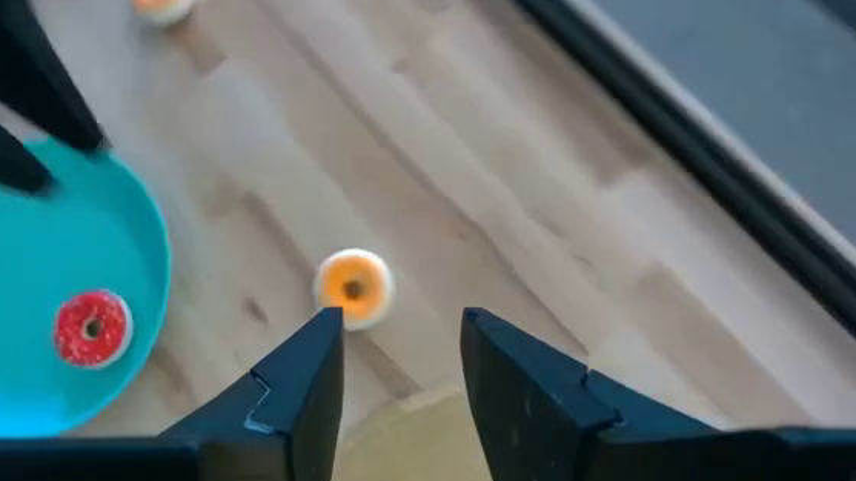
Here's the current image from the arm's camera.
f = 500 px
Input: When the tiny red donut near (92,328) is dragged toward the photo's centre, which side of it trails, left or right?
Output: left
Input: To make the tiny red donut near (92,328)'s bounding box enclose the tiny yellow donut near (355,280) as well, do you extend it on the left or right side?
Output: right
